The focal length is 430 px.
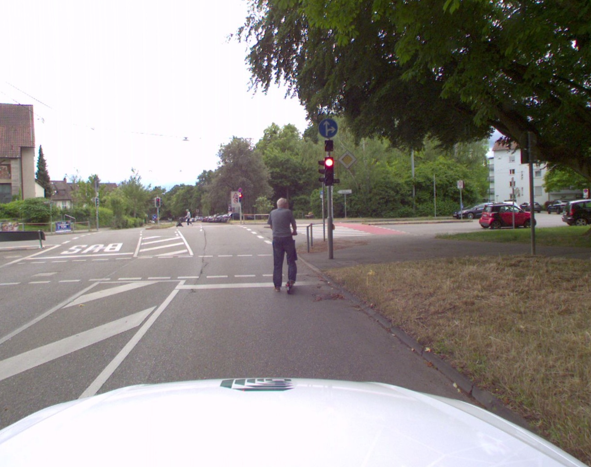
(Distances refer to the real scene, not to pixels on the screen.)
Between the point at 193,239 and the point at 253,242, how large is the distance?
391 centimetres

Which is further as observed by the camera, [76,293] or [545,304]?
[76,293]

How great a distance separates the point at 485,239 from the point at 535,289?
11.7 meters

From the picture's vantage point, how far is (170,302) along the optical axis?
24.3ft

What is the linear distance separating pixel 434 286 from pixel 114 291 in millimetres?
5839

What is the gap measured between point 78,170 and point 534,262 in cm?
8055

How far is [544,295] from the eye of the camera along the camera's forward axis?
5.91 meters

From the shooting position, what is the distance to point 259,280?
9856mm

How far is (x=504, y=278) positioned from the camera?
23.6ft

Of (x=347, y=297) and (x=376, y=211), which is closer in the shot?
(x=347, y=297)

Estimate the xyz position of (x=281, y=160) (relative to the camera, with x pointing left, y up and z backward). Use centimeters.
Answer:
(231, 1027, -6131)

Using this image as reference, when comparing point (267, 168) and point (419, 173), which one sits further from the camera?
point (267, 168)

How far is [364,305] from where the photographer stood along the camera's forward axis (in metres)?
7.12

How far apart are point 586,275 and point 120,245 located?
18020mm

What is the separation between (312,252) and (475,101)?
792cm

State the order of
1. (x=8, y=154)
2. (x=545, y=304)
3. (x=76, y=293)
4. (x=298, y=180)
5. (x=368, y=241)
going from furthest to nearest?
(x=298, y=180) > (x=8, y=154) > (x=368, y=241) > (x=76, y=293) > (x=545, y=304)

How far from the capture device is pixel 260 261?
1364cm

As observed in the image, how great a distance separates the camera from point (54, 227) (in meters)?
37.4

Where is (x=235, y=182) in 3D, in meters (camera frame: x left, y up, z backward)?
(7.59, 6.18, -52.33)

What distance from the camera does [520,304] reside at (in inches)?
211

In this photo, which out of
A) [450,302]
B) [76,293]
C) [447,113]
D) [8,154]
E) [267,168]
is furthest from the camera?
[267,168]

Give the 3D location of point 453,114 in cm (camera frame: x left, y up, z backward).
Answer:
(-541, 415, -1575)

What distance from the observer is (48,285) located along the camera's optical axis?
365 inches
